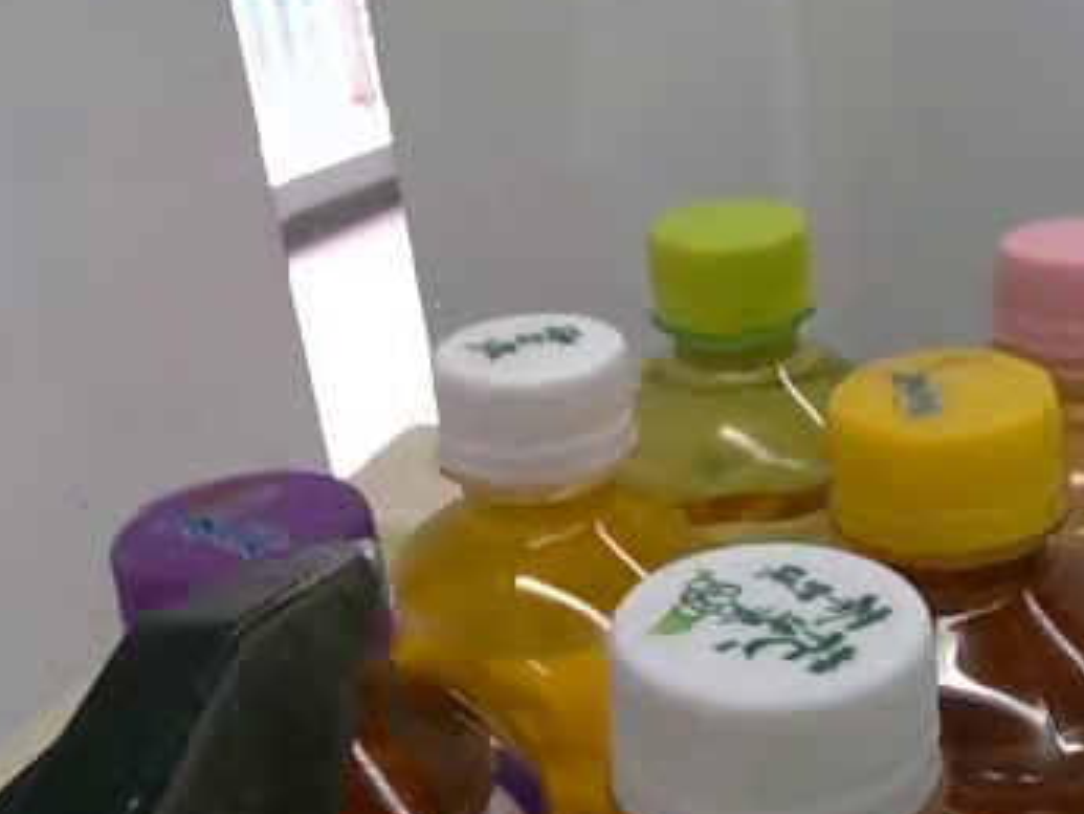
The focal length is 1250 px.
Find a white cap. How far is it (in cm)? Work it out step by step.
Pixel: (777, 718)
Edge pixels: (614, 708), (937, 708)
Size in pixels = 937 - 614 = 323 px
Physical size ≈ 2.7 cm
Distance = focal length * physical size / size in pixels = 1250 * 2.7 / 323 = 10.4 cm
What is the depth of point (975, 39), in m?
0.834
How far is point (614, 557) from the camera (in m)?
0.185
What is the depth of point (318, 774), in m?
0.087
